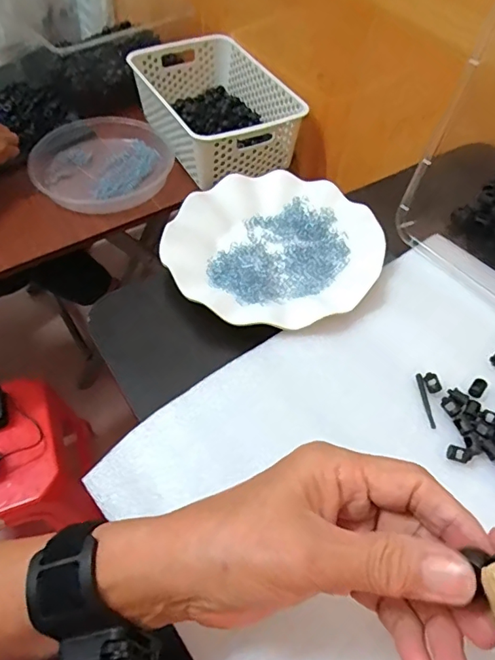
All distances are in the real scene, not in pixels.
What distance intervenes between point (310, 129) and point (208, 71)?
29.0 centimetres

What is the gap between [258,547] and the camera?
0.641ft

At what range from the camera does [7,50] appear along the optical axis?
1369 millimetres

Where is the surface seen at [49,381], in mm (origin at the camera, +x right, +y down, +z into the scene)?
(-483, 125, 1196)

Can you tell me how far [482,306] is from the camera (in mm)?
412

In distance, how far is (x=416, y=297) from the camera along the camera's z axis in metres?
0.41

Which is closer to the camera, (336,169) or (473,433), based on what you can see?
(473,433)

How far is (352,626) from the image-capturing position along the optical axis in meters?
0.27

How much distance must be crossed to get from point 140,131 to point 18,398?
0.54 m

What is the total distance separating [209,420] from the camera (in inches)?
13.25

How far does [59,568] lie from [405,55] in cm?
80.0

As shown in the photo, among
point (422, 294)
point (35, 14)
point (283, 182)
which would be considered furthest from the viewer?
point (35, 14)

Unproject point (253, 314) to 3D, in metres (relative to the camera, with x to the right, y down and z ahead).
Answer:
(0.004, -0.012, 0.390)

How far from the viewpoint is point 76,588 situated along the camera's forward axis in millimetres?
214

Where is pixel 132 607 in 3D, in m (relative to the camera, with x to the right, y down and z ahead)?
(-0.051, 0.124, 0.219)

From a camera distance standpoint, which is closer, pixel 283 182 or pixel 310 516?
pixel 310 516

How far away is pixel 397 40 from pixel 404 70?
43 mm

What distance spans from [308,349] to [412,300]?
106 millimetres

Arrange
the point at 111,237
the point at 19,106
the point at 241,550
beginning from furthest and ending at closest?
the point at 19,106, the point at 111,237, the point at 241,550

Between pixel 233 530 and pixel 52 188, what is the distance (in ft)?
2.52

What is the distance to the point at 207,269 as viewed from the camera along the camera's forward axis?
417 millimetres

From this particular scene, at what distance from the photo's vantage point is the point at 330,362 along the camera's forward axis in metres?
0.37

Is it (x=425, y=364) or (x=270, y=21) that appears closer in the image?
(x=425, y=364)
